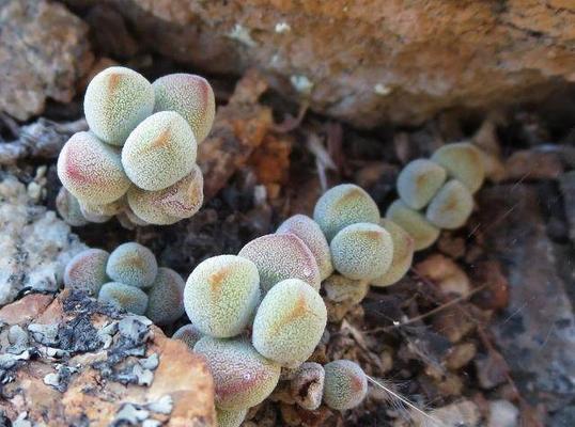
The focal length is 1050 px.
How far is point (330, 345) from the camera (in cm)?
15.0
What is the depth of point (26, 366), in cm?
12.8
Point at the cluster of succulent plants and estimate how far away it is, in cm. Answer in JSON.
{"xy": [137, 149], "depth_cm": 13.2}
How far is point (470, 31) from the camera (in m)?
0.16
